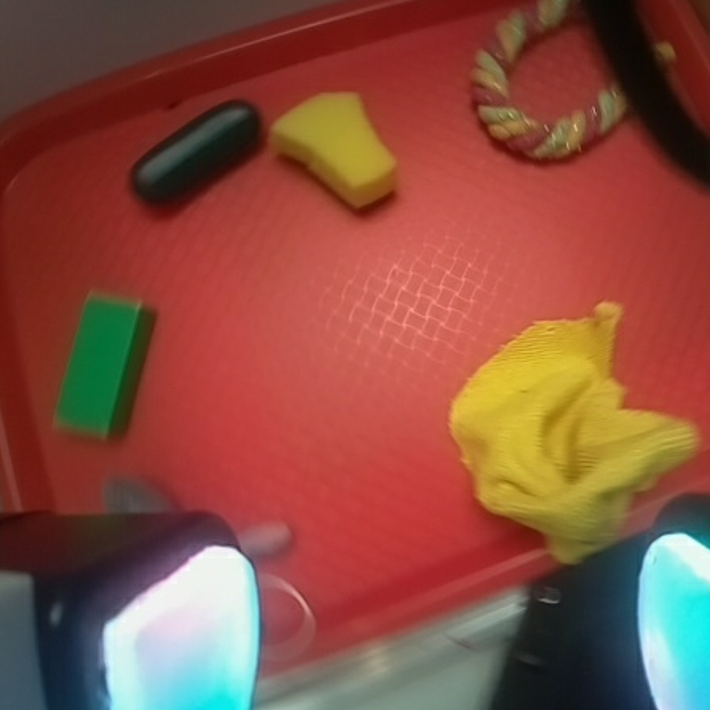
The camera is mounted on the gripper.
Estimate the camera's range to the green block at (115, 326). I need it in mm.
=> 243 millimeters
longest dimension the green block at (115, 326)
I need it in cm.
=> 6.5 centimeters
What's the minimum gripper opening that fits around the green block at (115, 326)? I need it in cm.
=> 3.3 centimeters
